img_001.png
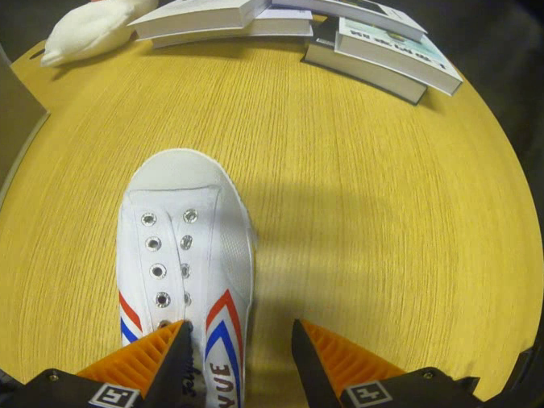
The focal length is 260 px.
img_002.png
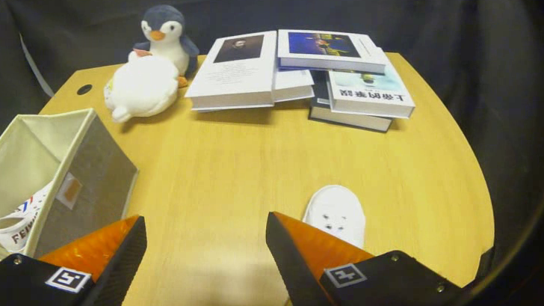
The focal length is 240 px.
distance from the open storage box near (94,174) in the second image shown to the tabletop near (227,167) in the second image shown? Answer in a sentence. Measured in 3D, the distance from the open storage box near (94,174) in the second image shown to the tabletop near (227,167) in the second image shown is 21.1 cm.
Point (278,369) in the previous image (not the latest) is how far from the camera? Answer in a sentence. The range from the camera to point (278,369) in the previous image (not the latest) is 15.3 cm.
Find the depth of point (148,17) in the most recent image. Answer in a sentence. From where the picture was taken, point (148,17) in the most recent image is about 41.9 cm away.
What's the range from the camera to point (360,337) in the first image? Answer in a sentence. The estimated depth of point (360,337) in the first image from the camera is 16.6 cm.
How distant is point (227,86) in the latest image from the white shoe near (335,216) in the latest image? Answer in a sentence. The distance from the white shoe near (335,216) in the latest image to point (227,86) in the latest image is 30.1 cm.
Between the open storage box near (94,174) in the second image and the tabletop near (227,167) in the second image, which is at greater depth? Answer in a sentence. As for the open storage box near (94,174) in the second image and the tabletop near (227,167) in the second image, the farther away is the tabletop.
